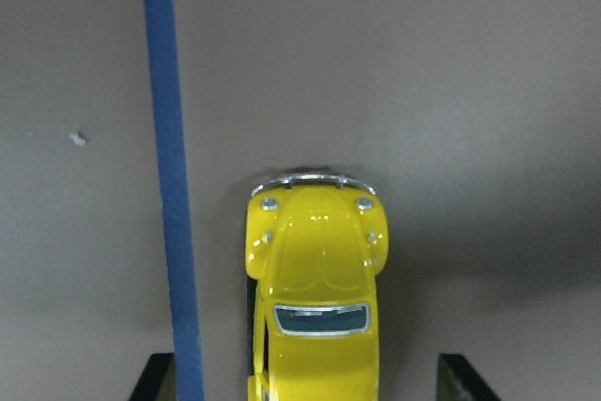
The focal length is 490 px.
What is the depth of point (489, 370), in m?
0.193
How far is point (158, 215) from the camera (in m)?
0.177
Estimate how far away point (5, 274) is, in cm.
17.9
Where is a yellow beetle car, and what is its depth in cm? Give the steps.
Location: (316, 256)
Opposite edges: (250, 309), (376, 309)
Span in pixels = 376 − 250 = 126 px
Physical span ≈ 4.2 cm
Depth = focal length × physical span / span in pixels = 490 × 4.2 / 126 = 16.3 cm
